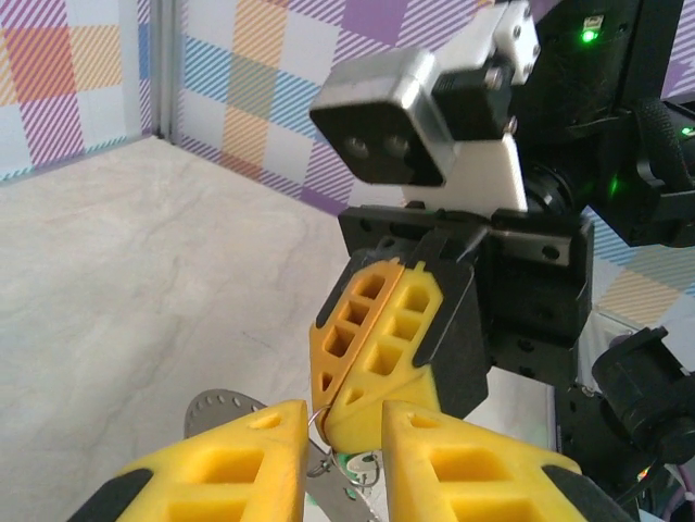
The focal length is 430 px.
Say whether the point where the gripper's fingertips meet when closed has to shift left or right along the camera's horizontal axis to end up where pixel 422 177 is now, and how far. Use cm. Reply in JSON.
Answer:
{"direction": "right", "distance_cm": 2.7}

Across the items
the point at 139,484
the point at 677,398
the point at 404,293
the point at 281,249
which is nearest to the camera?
the point at 139,484

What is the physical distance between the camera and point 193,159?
2.347ft

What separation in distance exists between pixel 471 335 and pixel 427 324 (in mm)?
20

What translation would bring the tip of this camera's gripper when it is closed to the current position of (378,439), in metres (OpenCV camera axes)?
(0.011, 0.022, 0.044)

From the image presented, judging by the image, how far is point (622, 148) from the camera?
0.21 metres

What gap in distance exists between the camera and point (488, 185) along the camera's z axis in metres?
0.16

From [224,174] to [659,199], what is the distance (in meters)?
0.62

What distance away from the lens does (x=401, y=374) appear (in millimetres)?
131

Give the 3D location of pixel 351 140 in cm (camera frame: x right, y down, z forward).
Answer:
(0.3, -4.1, 14.3)

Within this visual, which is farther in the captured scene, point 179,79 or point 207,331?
point 179,79

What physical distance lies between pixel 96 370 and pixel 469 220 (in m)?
0.35

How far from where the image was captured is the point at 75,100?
2.053 ft

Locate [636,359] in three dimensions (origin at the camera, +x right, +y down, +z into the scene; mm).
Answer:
(250, 82, 358)

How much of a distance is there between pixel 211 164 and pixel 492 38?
65.0 centimetres

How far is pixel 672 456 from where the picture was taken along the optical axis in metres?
0.33

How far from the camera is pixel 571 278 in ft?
0.49

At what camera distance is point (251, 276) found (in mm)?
520

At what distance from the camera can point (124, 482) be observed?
0.203ft

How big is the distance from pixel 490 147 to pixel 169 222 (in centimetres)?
50.4

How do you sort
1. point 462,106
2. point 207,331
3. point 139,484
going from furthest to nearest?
point 207,331 > point 462,106 > point 139,484

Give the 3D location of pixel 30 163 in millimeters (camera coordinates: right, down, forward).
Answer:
(-441, -140, 599)

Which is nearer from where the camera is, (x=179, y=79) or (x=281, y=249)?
(x=281, y=249)

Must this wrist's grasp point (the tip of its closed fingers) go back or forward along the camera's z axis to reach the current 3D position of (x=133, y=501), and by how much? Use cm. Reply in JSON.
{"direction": "back", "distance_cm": 3.5}

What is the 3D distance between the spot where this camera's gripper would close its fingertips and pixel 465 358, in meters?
0.07

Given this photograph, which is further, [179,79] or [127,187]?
[179,79]

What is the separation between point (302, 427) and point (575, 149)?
0.20 metres
